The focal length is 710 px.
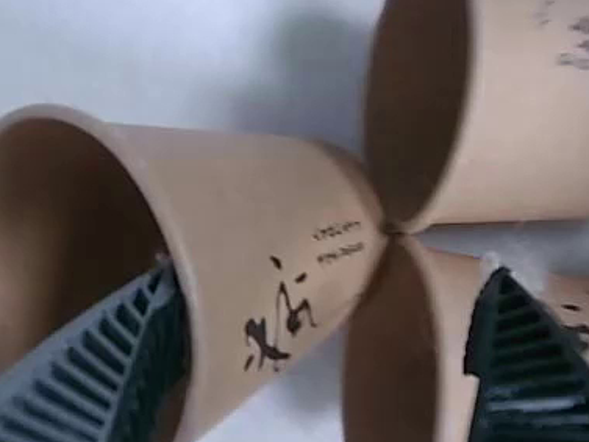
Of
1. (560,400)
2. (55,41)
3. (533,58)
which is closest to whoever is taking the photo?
(560,400)

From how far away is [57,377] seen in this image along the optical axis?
0.099 metres

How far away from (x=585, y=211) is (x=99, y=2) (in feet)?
0.437

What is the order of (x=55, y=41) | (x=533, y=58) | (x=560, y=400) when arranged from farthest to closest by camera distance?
(x=55, y=41), (x=533, y=58), (x=560, y=400)

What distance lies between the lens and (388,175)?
0.602 feet

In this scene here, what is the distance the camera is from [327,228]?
157 mm

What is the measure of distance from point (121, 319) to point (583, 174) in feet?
0.326

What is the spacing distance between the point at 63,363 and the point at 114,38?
11.7cm

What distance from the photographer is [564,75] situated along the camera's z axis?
14.3 cm

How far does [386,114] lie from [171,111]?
0.059 metres

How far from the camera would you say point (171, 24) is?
7.58 inches

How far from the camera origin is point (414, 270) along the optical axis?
6.74 inches

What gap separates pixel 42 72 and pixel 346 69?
3.38 inches

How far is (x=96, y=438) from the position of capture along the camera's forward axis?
0.301 feet

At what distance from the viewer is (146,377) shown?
0.107 meters

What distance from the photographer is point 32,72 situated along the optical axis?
0.189 m

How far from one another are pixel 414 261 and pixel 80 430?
0.323 ft

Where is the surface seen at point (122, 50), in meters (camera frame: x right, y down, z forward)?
(-0.048, -0.047, 0.191)

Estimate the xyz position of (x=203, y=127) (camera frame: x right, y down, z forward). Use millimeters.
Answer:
(-25, -26, 198)

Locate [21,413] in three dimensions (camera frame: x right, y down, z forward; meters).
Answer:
(-0.035, 0.025, 0.092)

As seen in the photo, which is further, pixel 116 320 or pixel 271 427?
pixel 271 427

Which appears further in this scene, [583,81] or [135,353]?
[583,81]

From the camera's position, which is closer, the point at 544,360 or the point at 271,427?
the point at 544,360
